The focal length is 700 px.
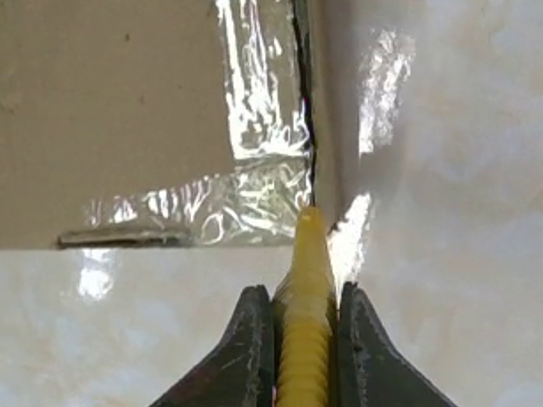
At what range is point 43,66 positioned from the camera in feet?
0.751

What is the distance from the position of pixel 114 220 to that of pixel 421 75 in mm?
112

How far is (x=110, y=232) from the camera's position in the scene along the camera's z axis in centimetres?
23.4

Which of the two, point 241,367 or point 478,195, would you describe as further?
point 478,195

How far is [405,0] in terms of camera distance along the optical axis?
22.3 centimetres

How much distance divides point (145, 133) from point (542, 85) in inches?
5.00

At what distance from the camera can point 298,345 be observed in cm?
11.6

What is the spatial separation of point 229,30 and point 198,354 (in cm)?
12.8

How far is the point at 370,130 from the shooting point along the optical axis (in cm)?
23.5

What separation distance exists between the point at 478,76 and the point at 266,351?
5.77 inches

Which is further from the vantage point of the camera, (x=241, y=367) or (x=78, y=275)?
(x=78, y=275)

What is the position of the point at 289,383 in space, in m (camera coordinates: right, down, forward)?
(0.003, 0.028, 0.106)

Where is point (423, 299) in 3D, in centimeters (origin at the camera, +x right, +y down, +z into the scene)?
(5.4, 3.4, 24.1)

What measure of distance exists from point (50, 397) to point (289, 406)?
22.3 centimetres

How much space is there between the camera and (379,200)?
0.783 feet

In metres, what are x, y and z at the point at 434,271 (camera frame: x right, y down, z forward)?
(0.057, 0.024, 0.238)

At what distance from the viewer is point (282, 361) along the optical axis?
11.4 centimetres

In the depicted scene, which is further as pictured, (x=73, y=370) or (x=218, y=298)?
(x=73, y=370)

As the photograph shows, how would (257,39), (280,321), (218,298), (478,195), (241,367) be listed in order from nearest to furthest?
(241,367)
(280,321)
(257,39)
(478,195)
(218,298)

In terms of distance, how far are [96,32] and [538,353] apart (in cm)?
18.1

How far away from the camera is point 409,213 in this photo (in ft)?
0.776

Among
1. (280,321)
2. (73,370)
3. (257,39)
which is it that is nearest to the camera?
(280,321)

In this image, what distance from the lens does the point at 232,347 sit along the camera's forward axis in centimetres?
10.8
